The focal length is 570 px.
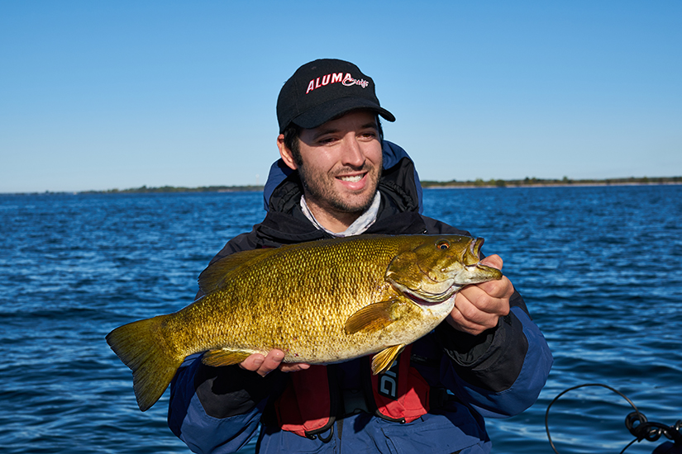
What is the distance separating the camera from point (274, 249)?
122 inches

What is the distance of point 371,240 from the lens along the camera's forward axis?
2.93 meters

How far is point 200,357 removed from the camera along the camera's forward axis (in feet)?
10.8

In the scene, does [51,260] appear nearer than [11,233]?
Yes

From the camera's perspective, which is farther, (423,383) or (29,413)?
(29,413)

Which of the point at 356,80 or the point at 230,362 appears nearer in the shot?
the point at 230,362

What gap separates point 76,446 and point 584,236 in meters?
27.7

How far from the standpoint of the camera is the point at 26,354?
1077cm

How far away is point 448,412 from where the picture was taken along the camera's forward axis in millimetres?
3203

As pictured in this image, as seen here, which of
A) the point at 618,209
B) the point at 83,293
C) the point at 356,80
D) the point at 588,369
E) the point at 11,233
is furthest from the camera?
the point at 618,209

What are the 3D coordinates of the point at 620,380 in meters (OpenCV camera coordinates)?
(4.18, 2.31, 8.54)

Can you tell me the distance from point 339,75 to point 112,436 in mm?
6241

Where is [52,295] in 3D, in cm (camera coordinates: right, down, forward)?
(-818, 193, 1619)

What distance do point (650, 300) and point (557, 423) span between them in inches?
316

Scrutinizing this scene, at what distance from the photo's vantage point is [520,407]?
9.92 feet

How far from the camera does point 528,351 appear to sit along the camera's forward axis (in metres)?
2.89

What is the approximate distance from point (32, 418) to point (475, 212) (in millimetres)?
50477

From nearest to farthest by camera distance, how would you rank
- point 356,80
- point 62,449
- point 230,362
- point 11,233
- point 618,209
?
point 230,362, point 356,80, point 62,449, point 11,233, point 618,209

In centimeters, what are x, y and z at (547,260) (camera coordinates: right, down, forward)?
(764, 124, 2109)

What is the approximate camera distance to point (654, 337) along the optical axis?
35.1ft

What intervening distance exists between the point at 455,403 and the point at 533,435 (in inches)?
184

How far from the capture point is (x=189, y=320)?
2.97 meters

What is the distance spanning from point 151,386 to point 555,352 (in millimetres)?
8562
